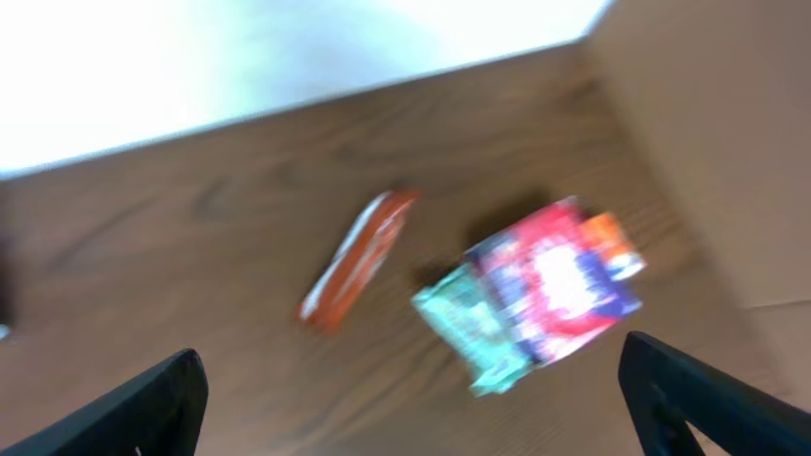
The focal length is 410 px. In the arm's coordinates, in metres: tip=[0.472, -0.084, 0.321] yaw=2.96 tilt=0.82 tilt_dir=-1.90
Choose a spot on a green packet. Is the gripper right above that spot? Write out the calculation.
Green packet: pixel (458, 310)
Spot straight below the gripper: (350, 385)
Error right in the image ≈ 0.098 m
Error up in the image ≈ 0.068 m
Image right, in the arm's axes = (cos(yaw), sin(yaw)) = (cos(2.96), sin(2.96)) = (-0.984, 0.181)
Image up, in the arm's axes = (-sin(yaw), cos(yaw)) = (-0.181, -0.984)
Move = error right × image right + error up × image up = 0.098 × (-0.984, 0.181) + 0.068 × (-0.181, -0.984) = (-0.109, -0.049) m
New position = tip + move = (0.472, -0.084) + (-0.109, -0.049) = (0.363, -0.133) m
Distance to move = √((-0.109)² + (-0.049)²) = 0.120 m
Lined up (within 0.02 m)? 0.120 ≥ 0.02, so no
